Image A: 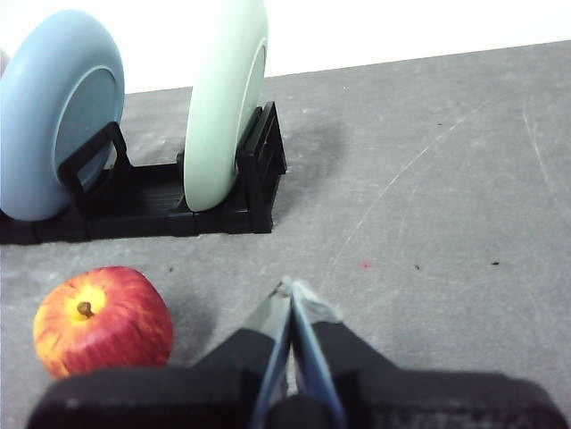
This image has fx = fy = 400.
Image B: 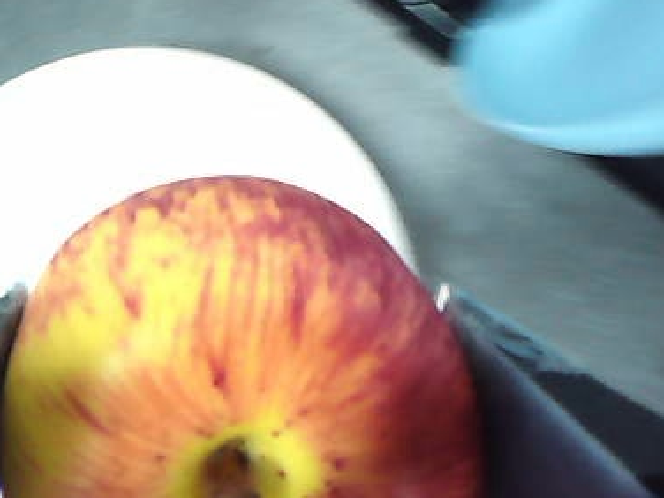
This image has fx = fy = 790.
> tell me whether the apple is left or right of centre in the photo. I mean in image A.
left
